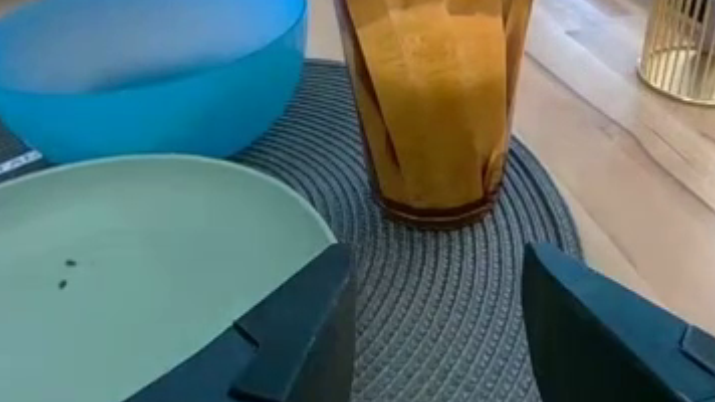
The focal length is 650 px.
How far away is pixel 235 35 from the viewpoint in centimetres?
41.8

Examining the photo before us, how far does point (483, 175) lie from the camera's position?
287 millimetres

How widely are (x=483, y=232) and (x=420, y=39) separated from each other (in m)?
0.10

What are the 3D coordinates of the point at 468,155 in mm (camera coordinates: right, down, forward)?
(48, -19, 276)

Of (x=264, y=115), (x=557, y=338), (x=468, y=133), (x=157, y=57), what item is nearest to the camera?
(x=557, y=338)

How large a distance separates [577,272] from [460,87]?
0.555 feet

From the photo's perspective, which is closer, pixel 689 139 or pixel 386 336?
pixel 386 336

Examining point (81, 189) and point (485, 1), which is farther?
point (81, 189)

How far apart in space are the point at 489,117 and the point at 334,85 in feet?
0.56

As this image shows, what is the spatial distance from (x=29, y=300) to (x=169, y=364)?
7.6cm

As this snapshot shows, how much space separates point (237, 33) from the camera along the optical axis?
417 mm

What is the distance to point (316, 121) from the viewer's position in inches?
15.15

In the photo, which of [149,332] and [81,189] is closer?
[149,332]

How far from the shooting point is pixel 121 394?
0.24m

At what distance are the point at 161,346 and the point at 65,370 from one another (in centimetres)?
3.4

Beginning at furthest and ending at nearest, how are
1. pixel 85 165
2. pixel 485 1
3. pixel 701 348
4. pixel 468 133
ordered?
1. pixel 85 165
2. pixel 468 133
3. pixel 485 1
4. pixel 701 348

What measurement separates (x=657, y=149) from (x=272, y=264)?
8.25 inches

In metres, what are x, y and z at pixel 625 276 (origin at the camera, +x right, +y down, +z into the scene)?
(0.110, 0.031, 0.263)

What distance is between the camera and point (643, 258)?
27.1 centimetres

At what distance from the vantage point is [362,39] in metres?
0.25

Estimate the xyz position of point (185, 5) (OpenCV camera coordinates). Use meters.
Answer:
(-0.112, -0.128, 0.429)

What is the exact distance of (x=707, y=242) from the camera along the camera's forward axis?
0.902 feet

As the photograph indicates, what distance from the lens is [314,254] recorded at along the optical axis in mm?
251
